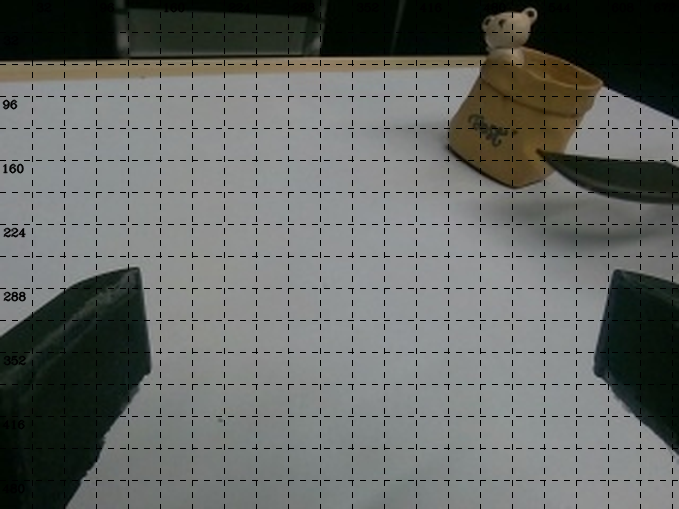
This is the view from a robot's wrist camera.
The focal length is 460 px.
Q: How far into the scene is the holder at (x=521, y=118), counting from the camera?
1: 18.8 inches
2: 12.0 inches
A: 2
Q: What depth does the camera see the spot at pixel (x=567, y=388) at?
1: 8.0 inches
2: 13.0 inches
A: 1
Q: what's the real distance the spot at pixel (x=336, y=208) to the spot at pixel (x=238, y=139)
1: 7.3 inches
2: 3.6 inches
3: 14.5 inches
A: 2
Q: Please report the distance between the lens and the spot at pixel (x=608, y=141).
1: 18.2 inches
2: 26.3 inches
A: 1
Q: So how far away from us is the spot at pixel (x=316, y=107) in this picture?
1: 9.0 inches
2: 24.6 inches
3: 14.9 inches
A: 3
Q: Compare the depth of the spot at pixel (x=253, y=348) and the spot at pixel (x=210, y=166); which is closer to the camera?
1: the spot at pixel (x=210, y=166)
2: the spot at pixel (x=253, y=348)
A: 2
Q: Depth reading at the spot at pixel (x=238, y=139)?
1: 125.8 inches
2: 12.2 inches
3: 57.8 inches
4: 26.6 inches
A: 2
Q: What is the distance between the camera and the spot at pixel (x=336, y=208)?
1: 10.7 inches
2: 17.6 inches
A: 1
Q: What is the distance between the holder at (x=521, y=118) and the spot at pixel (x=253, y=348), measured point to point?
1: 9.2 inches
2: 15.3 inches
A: 1
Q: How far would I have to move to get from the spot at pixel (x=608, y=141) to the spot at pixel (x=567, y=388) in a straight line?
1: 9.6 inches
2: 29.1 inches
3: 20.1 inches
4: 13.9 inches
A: 4
